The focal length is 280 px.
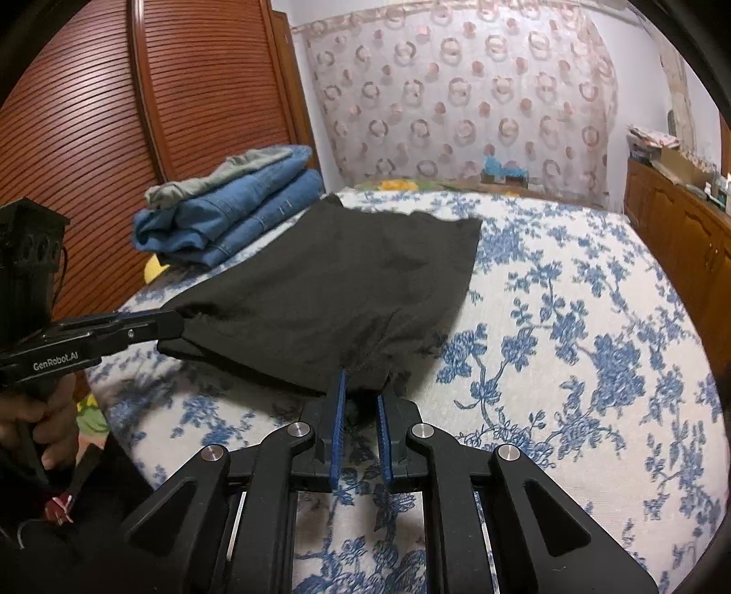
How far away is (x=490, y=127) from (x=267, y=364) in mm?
2068

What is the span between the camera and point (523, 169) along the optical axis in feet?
5.11

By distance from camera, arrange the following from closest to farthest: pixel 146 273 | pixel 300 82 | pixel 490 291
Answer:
pixel 490 291 → pixel 146 273 → pixel 300 82

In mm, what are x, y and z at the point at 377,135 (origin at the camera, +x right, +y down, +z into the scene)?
(148, -1279, 1885)

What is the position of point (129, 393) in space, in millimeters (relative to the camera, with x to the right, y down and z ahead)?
(-204, 81, 180)

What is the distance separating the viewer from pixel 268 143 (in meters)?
1.06

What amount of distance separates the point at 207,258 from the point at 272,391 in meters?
0.23

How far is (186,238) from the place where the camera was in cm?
30.5

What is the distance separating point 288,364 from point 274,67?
4.691 ft

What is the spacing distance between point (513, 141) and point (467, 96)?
440mm

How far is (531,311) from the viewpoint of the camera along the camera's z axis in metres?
0.18

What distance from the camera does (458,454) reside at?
2.59 inches

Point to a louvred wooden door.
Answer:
(91,137)

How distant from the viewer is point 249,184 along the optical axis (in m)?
0.34

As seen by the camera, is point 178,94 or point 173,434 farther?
point 178,94

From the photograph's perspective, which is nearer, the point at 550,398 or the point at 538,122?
the point at 550,398

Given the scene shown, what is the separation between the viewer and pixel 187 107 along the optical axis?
26.20 inches

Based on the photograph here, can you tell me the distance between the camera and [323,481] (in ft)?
0.21
